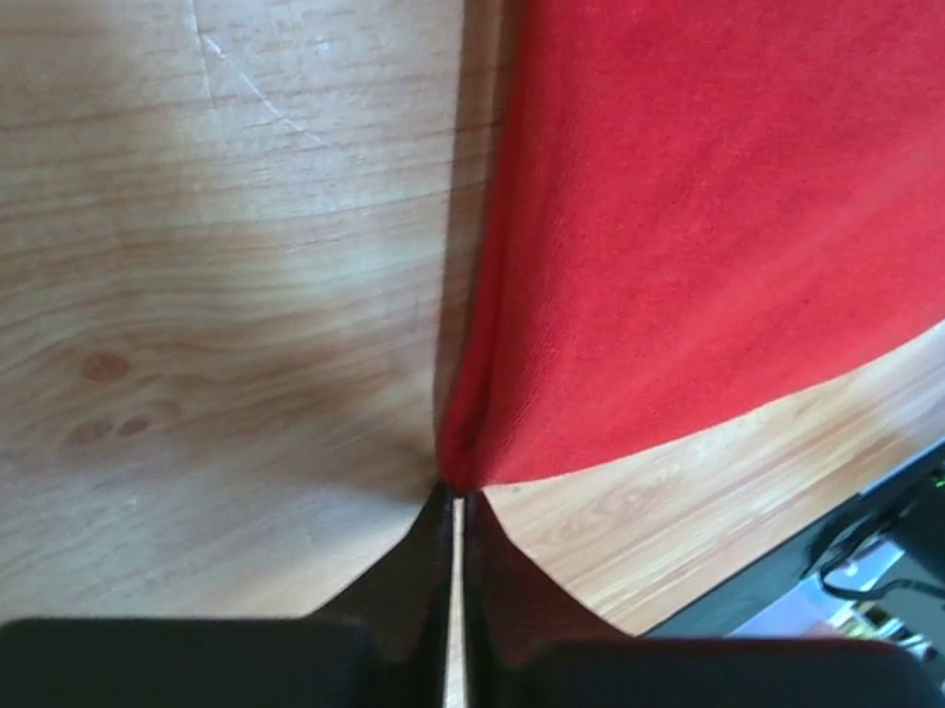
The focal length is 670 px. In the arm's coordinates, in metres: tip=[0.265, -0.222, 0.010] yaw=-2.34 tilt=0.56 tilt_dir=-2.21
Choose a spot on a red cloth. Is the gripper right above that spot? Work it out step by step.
Red cloth: at (743, 196)
Spot straight below the gripper: (447, 493)
Gap right in the picture ≈ 0.067 m
Gap up in the picture ≈ 0.056 m
Picture right, in the arm's axes = (cos(yaw), sin(yaw)) = (cos(-2.34), sin(-2.34)) = (-0.696, -0.718)
Picture up, in the arm's axes = (-sin(yaw), cos(yaw)) = (0.718, -0.696)
Move = gap right * picture right + gap up * picture up = 0.067 * (-0.696, -0.718) + 0.056 * (0.718, -0.696) = (-0.006, -0.087) m
Target = tip + move = (0.265, -0.222) + (-0.006, -0.087) = (0.259, -0.309) m
Length of the move = sqrt((-0.006)^2 + (-0.087)^2) = 0.087 m
Lined up (within 0.02 m)? 0.087 >= 0.02, so no
